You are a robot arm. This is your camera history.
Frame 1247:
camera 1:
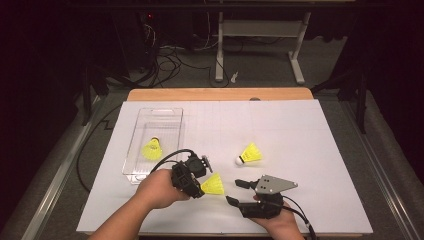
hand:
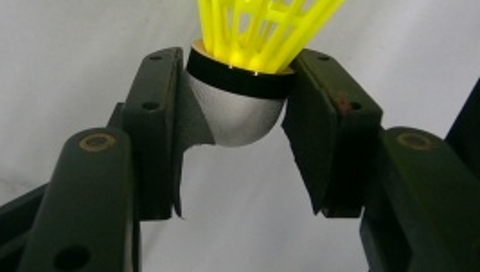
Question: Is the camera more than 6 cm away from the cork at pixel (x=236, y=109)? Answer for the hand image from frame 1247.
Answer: yes

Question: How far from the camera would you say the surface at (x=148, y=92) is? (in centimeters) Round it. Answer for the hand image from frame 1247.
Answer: About 8 cm.

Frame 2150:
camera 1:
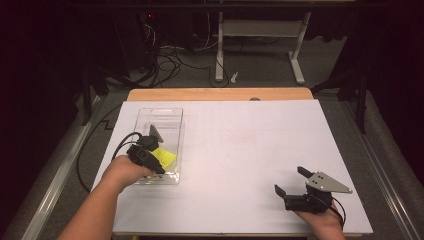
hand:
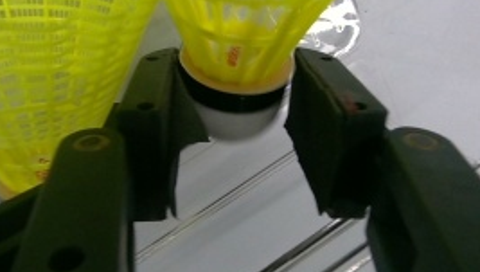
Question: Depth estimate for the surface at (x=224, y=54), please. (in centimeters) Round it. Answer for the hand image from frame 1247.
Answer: That's 9 cm.

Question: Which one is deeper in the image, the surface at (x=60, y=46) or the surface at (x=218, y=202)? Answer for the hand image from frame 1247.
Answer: The surface at (x=218, y=202) sits farther back.

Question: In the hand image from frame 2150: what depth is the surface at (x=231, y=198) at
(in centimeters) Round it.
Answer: Depth: 15 cm.

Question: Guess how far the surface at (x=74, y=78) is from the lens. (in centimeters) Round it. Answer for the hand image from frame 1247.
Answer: Depth: 14 cm.

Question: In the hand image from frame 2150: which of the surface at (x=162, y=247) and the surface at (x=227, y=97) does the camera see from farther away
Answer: The surface at (x=162, y=247), it's more distant.

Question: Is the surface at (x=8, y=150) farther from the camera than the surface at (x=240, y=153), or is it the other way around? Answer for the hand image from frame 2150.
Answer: The surface at (x=240, y=153) is farther.

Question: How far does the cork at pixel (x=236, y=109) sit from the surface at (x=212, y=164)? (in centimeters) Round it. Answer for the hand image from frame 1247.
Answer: Roughly 6 cm.

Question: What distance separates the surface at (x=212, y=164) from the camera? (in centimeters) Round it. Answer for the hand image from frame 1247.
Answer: About 15 cm from the camera.

